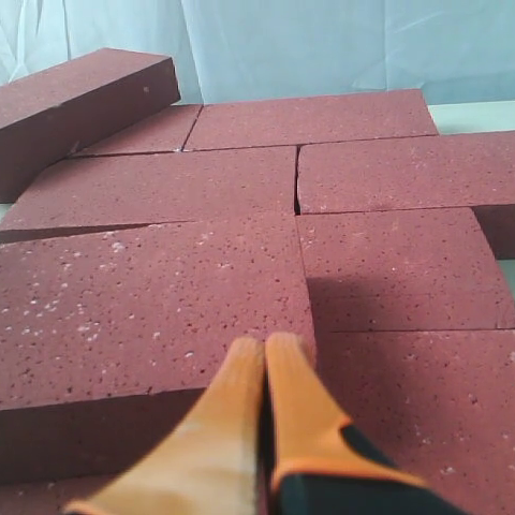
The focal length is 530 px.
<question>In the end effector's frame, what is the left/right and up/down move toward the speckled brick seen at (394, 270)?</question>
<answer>8.1cm right, then 6.4cm down</answer>
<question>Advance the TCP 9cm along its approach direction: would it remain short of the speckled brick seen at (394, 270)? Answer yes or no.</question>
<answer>yes</answer>
